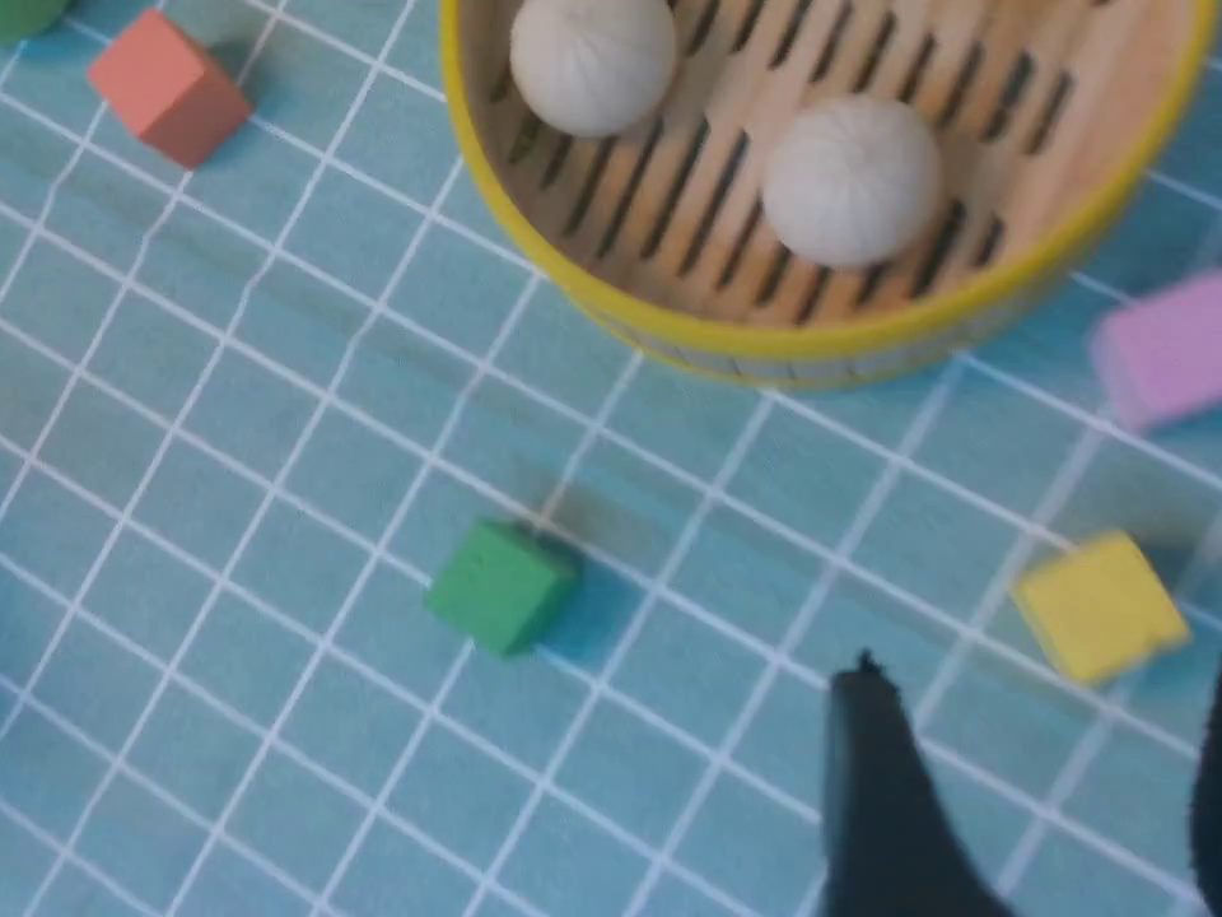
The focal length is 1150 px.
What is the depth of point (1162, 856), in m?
0.355
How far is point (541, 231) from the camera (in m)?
0.368
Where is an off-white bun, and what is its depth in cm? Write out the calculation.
Pixel: (853, 178)
Edges: (761, 182), (942, 182)
Span in the image = 942 - 761 = 181 px
Real span ≈ 5.1 cm
Distance = focal length · real span / span in the image = 1150 · 5.1 / 181 = 32.4 cm
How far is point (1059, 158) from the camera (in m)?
0.331
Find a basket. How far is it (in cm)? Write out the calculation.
Pixel: (775, 338)
Edges: (481, 194), (1132, 194)
Span in the image = 1132 - 481 = 651 px
Real span ≈ 18.1 cm
Distance = focal length · real span / span in the image = 1150 · 18.1 / 651 = 32.0 cm
